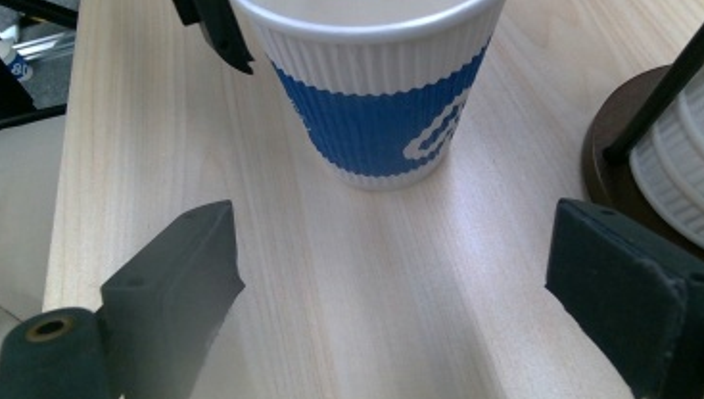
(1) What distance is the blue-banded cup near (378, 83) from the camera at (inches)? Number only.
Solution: 4.0
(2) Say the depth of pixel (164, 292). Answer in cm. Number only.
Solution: 6.5
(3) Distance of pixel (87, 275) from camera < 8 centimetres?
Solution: Nope
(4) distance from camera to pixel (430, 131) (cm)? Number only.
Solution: 13.1
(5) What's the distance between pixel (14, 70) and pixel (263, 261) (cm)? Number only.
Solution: 137.3
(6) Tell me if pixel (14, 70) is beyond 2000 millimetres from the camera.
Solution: Nope
